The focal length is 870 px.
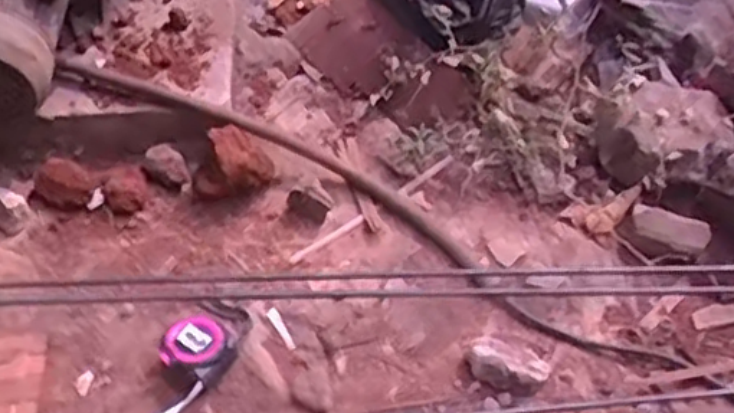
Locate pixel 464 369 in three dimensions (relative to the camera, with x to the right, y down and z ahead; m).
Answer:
(0.099, 0.166, 0.888)

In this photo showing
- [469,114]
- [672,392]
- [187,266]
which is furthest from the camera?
[469,114]

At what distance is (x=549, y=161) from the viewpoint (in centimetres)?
102.4

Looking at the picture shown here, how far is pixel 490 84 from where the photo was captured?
1064 millimetres

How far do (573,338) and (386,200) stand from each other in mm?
262

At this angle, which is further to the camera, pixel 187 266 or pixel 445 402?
pixel 187 266

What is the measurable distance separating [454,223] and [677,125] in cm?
27.5

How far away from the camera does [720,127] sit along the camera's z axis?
99.7 centimetres

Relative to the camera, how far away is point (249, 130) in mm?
1021

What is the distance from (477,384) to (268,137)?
14.89 inches

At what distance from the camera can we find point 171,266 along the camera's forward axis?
96.1 cm

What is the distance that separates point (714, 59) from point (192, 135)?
62.6 centimetres

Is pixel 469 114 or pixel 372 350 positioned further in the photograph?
pixel 469 114

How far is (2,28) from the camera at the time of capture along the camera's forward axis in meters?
0.889

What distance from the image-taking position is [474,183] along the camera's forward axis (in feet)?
3.380

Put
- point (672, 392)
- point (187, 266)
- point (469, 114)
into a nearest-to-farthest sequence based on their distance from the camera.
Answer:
1. point (672, 392)
2. point (187, 266)
3. point (469, 114)

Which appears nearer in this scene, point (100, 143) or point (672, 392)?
point (672, 392)

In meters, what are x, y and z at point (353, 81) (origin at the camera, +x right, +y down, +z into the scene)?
(-0.018, -0.158, 1.103)

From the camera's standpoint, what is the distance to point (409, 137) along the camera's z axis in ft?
3.400

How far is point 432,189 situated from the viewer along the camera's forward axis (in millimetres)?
1040

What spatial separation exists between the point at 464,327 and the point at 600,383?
5.82 inches

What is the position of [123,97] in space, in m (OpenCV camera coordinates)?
(-0.290, -0.130, 1.025)

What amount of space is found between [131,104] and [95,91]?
0.046 meters
